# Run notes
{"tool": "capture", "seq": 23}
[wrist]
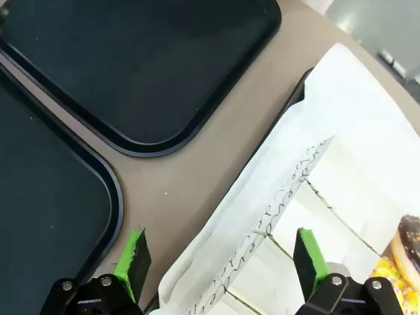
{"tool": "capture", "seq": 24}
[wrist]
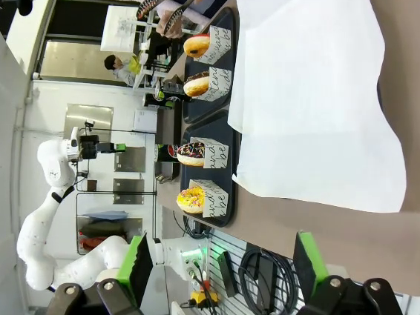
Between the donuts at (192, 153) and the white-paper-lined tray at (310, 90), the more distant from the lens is the donuts.
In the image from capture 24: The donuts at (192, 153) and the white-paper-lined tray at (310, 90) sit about 31.1 cm from each other.
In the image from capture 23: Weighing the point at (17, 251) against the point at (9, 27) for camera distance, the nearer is the point at (17, 251).
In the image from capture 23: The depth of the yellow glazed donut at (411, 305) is 19.7 cm.
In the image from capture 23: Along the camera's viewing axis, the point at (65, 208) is 23.4 cm out.
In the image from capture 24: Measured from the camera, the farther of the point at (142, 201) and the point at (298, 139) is the point at (142, 201).
